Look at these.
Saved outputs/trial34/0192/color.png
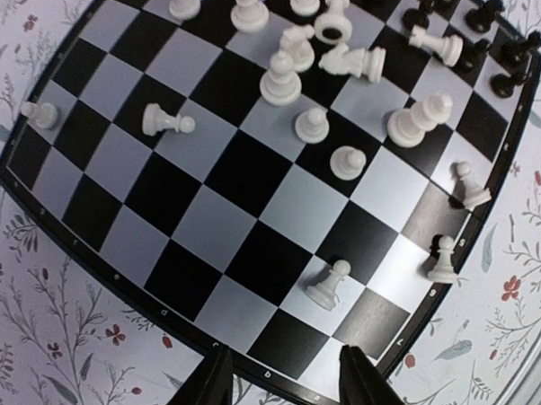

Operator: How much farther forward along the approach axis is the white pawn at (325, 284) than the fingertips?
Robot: about 5.1 cm
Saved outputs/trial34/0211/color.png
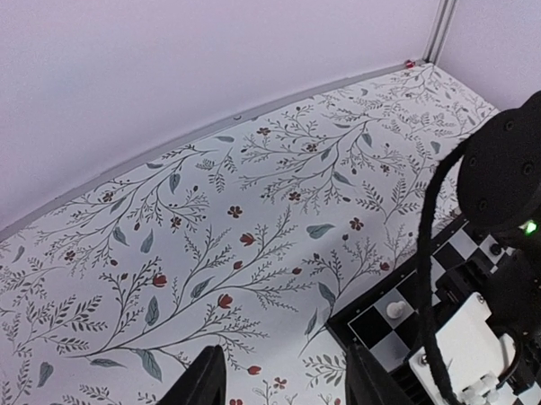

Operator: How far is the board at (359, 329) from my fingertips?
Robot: about 19.4 cm
